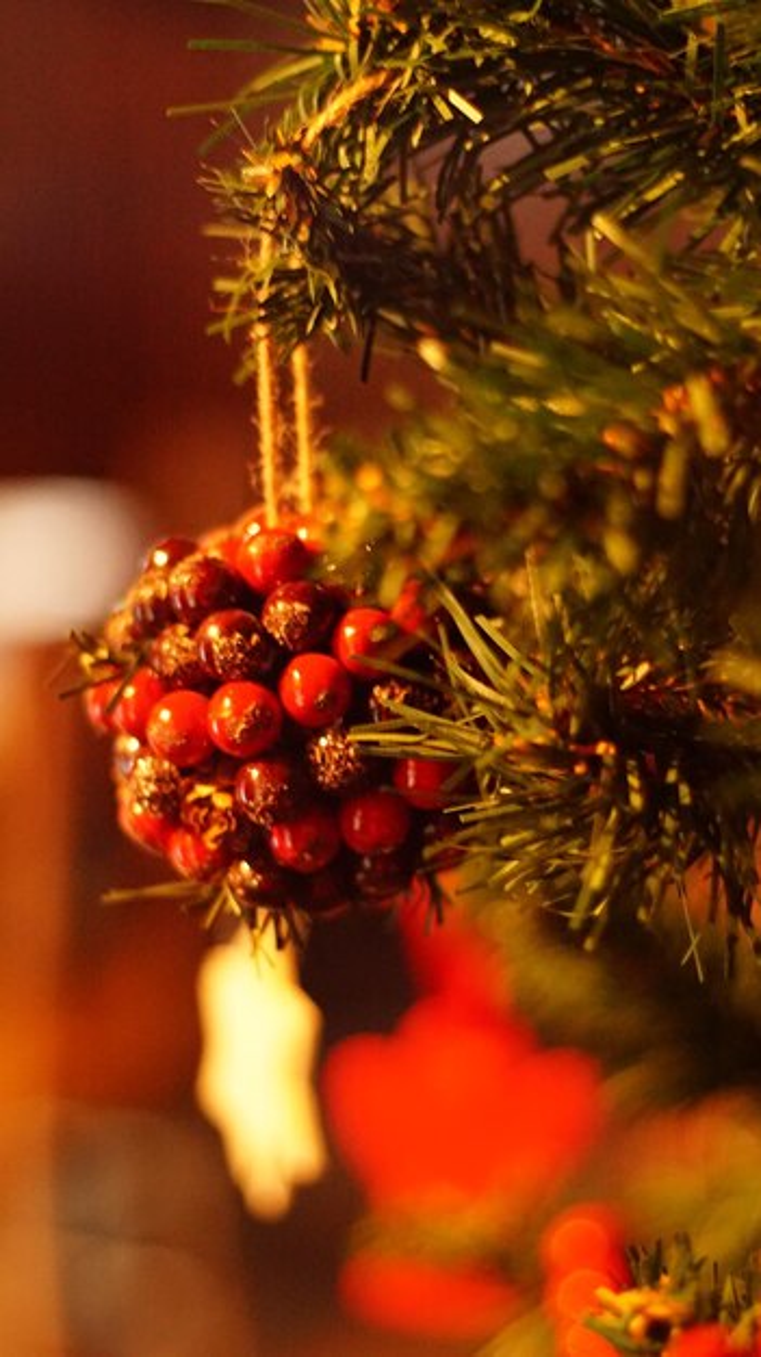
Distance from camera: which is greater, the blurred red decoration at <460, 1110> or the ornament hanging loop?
The blurred red decoration
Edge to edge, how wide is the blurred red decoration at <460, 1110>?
4.9 centimeters
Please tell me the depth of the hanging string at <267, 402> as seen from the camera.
41.0 centimeters
